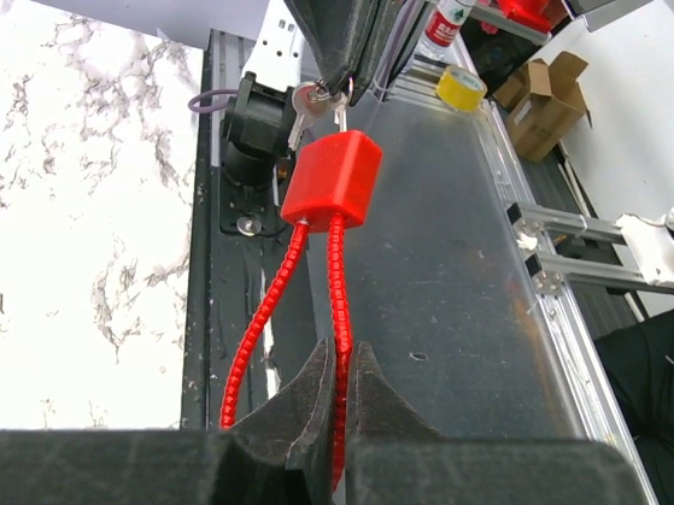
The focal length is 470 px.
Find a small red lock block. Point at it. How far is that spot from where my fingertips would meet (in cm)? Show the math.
Where the fingertips would meet: at (345, 354), depth ≈ 14.9 cm
Small red lock block: at (337, 168), depth ≈ 16.1 cm
Forward = object depth − fingertip depth = 16.1 − 14.9 = 1.2 cm
Right of the fingertips ≈ -0.4 cm
Down from the fingertips ≈ -6.2 cm
Straight-line distance = √(forward² + right² + down²) = √(1.2² + (-0.4)² + (-6.2)²) = 6.3 cm
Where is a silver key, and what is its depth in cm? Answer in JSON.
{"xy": [310, 99], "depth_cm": 17.9}
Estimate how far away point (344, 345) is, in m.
0.134
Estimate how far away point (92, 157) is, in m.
0.560
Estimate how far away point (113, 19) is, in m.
0.711
